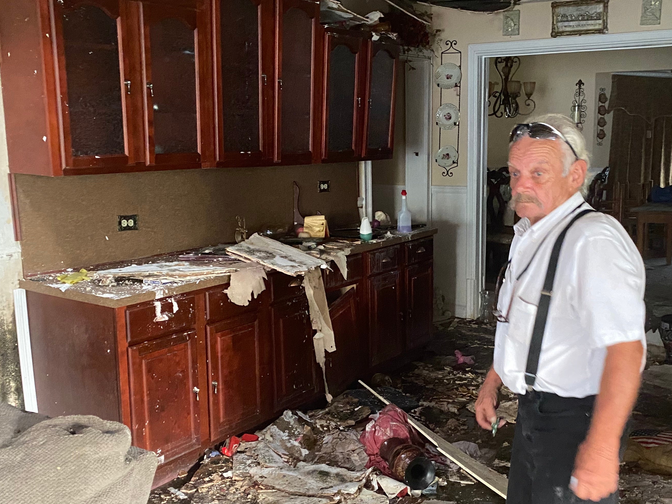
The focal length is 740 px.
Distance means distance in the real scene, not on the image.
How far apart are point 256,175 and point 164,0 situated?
1270 mm

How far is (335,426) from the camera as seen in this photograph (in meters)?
3.80

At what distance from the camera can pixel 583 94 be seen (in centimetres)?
825

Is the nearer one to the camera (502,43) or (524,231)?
(524,231)

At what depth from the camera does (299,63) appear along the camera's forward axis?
13.9ft

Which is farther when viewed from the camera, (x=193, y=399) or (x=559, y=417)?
(x=193, y=399)

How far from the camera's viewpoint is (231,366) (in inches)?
139

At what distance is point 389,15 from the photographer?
5352 mm

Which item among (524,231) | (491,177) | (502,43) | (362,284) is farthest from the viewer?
(491,177)

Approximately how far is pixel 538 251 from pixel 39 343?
7.84ft

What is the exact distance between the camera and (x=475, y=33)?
5.61 meters

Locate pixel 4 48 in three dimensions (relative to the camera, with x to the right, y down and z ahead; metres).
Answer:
(-1.34, -0.82, 3.18)

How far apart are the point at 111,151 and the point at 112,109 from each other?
178 mm

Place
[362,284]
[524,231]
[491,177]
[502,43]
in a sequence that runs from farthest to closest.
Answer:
1. [491,177]
2. [502,43]
3. [362,284]
4. [524,231]

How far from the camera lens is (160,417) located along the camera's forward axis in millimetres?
3190

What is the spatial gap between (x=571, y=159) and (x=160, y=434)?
2.16 m

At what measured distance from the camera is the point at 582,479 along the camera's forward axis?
157 centimetres

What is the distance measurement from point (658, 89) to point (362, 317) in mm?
6457

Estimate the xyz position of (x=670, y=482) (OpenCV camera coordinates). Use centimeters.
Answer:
(148, 102, 310)

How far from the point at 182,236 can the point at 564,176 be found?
8.51ft

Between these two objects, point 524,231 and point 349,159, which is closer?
point 524,231

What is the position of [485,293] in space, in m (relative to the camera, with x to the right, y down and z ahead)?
(1.23, 0.34, 5.98)

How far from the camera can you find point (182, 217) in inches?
158
